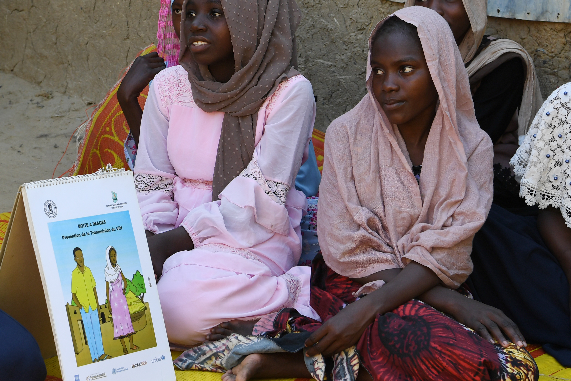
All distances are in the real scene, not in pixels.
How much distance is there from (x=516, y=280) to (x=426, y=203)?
0.43 meters

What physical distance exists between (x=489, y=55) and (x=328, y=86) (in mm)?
1095

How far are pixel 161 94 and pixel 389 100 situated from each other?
0.98 metres

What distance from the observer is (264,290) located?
10.4ft

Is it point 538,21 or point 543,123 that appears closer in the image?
point 543,123

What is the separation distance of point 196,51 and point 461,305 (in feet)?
4.23

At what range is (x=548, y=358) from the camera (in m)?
3.13

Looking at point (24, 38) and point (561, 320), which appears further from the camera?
point (24, 38)

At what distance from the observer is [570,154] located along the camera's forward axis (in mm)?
3162

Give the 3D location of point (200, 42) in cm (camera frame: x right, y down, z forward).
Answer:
(-31, -54, 341)

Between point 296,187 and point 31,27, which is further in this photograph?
point 31,27

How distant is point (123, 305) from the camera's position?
2.80 meters

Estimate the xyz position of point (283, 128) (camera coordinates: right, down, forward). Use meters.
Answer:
(-0.01, -0.22, 3.34)

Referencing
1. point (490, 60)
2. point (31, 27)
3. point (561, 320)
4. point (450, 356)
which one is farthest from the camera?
point (31, 27)

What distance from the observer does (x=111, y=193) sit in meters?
2.87

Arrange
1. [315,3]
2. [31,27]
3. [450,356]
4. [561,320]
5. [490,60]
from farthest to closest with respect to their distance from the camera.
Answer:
[31,27], [315,3], [490,60], [561,320], [450,356]

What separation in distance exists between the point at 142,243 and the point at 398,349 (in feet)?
2.69

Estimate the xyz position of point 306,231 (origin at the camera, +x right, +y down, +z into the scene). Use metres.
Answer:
(0.08, 0.16, 3.76)

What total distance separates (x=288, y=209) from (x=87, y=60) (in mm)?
3037

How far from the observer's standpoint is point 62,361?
2.65 m

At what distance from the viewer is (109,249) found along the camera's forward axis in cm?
281

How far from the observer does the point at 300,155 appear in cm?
339

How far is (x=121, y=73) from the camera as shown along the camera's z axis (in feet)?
19.0
